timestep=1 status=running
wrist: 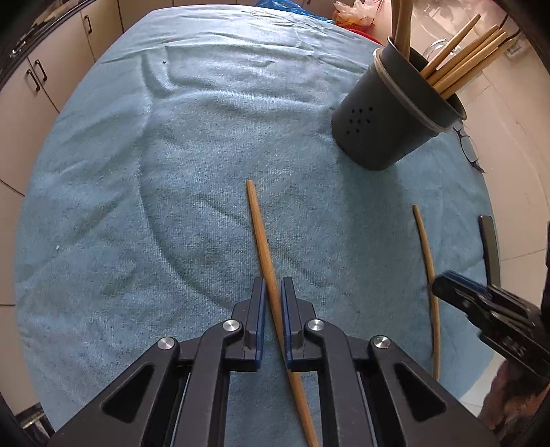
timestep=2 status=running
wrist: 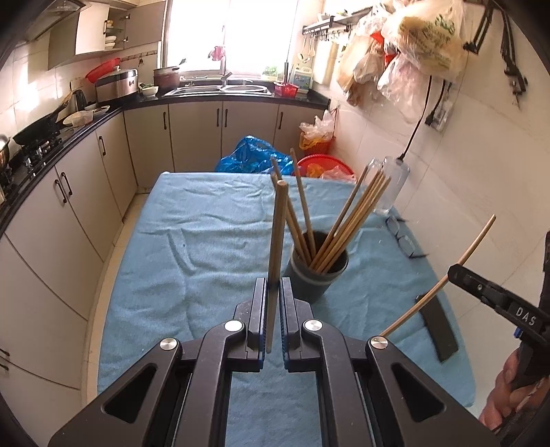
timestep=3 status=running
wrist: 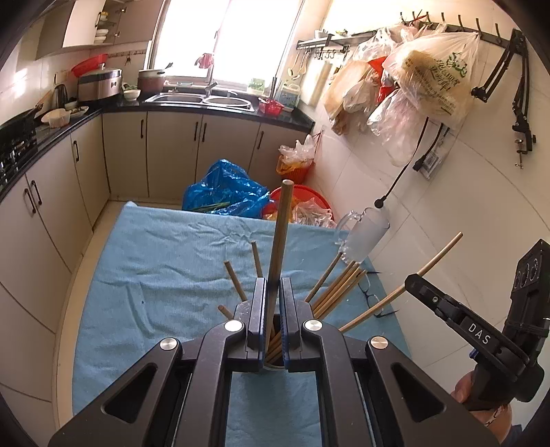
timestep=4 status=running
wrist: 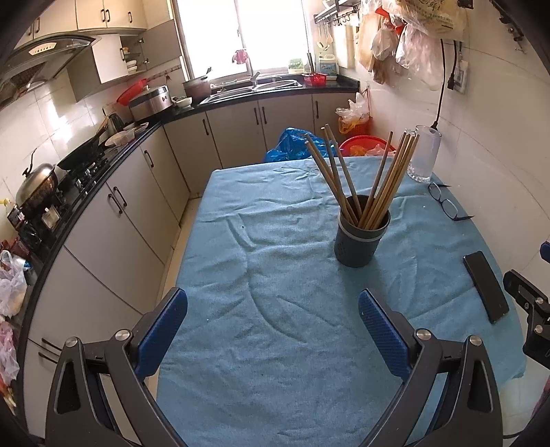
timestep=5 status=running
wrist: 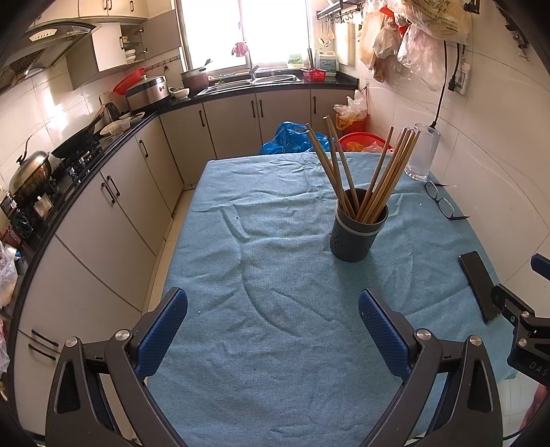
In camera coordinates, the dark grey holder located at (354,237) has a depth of 29.5 centimeters.
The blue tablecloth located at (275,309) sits 29.8 centimeters from the camera.
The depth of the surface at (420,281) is 30.0 centimeters.
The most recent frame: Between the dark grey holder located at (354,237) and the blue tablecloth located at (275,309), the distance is 15.8 centimeters.
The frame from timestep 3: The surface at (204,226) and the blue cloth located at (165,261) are 13.9 centimeters apart.
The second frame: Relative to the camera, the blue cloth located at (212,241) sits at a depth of 39.4 centimeters.
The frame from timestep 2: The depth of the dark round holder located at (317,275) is 26.3 centimeters.
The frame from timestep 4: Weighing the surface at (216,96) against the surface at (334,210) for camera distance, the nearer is the surface at (334,210).
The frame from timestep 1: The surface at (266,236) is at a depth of 13.5 centimeters.
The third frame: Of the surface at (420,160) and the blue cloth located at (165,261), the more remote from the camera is the surface at (420,160).
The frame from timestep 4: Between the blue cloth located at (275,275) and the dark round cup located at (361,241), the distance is 15.4 centimeters.
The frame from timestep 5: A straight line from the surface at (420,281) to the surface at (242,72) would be 199.2 centimeters long.
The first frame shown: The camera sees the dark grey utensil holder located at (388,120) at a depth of 11.6 centimeters.
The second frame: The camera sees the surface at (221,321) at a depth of 28.8 centimeters.
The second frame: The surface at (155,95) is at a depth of 111.1 centimeters.
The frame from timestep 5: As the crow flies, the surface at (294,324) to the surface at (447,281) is 29.8 centimeters.
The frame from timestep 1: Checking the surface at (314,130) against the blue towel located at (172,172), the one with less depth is the blue towel located at (172,172).
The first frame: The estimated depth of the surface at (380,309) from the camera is 14.2 centimeters.
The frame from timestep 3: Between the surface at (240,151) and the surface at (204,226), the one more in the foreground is the surface at (204,226).
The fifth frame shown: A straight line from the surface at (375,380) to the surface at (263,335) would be 17.5 centimeters long.
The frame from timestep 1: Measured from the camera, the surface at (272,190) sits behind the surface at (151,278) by 3.2 centimeters.
